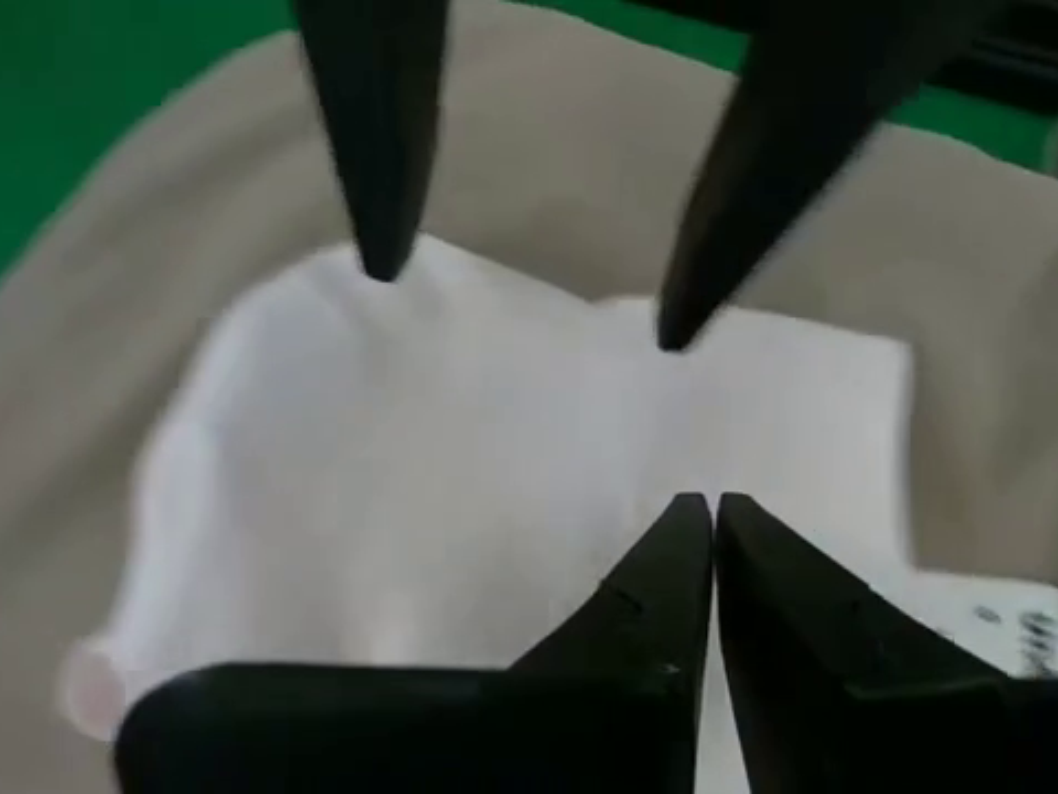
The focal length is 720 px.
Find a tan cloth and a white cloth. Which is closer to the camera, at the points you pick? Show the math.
Tan cloth: pixel (1056, 298), depth ≈ 17.3 cm
White cloth: pixel (435, 433), depth ≈ 14.0 cm
Depths: 14.0 < 17.3
Closer to the camera: white cloth
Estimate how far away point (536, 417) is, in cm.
14.4
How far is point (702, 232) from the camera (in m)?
0.087
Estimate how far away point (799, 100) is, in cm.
7.5
